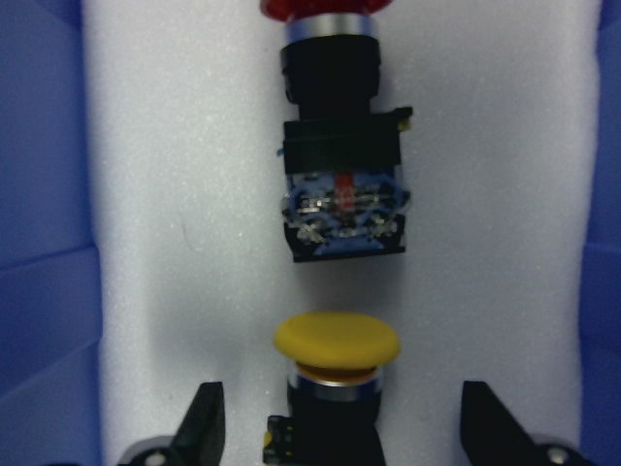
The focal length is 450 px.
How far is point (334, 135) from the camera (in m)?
0.12
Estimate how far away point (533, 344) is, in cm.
16.0
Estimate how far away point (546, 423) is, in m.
0.16
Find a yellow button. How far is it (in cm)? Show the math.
Pixel: (322, 339)
Opposite edges: (275, 340), (398, 340)
Size in the image = 398 - 275 = 123 px
Physical size ~ 3.8 cm
Distance from the camera = focal length * physical size / size in the image = 450 * 3.8 / 123 = 13.9 cm
